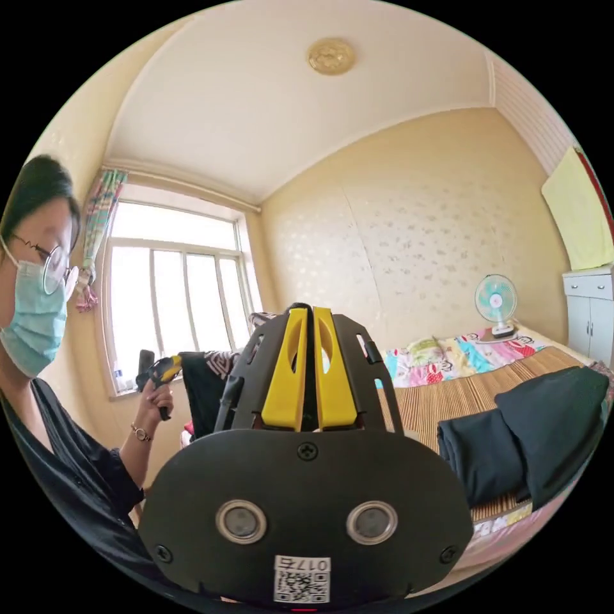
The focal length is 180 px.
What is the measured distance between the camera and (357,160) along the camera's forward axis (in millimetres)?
1925

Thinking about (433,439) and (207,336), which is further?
(207,336)

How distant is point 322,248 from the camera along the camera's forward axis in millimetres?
2408

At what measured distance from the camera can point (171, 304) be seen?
69.44 inches

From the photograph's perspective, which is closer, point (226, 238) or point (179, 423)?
point (179, 423)

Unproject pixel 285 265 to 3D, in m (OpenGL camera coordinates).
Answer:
(-0.321, 0.733, -2.783)

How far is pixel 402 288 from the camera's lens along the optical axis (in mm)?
1902

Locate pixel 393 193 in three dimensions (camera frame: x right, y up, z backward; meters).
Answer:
(1.094, 1.466, -1.776)

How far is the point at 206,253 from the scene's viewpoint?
230.7cm

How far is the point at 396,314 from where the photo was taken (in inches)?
77.37

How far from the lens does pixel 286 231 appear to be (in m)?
2.714

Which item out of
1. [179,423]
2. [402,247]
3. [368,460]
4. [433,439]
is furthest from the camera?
[402,247]

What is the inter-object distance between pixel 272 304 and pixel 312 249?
1069 millimetres

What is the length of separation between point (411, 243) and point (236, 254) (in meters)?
2.560

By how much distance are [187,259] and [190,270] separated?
16.6 centimetres

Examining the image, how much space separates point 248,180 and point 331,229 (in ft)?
5.276

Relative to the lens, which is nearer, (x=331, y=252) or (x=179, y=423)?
(x=179, y=423)

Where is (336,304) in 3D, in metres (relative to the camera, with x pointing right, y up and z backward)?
(0.410, 0.103, -2.381)

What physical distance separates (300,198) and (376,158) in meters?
1.295

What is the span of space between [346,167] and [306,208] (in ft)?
2.859

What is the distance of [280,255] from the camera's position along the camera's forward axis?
281.8 cm

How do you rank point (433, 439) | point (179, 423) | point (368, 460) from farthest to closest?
point (179, 423) → point (433, 439) → point (368, 460)

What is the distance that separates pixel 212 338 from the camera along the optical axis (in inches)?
82.62
